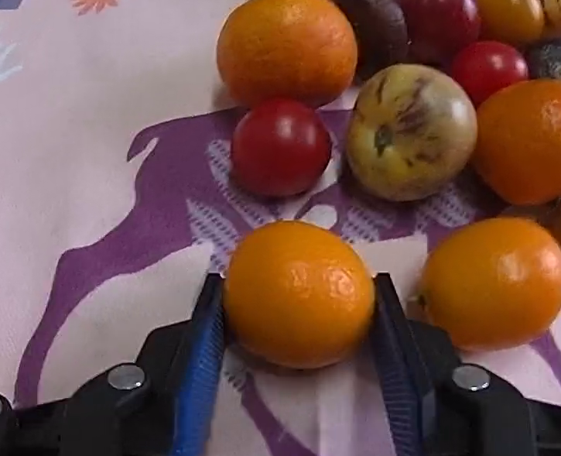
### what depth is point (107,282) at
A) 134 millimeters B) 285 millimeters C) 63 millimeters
A

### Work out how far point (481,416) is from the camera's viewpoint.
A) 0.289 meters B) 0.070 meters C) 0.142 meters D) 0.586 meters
B

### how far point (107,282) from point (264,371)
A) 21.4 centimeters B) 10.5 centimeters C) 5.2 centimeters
C

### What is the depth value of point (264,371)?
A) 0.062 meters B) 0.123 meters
B

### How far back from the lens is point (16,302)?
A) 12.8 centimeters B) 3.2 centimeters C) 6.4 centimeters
A

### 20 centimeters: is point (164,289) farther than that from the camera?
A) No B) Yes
A

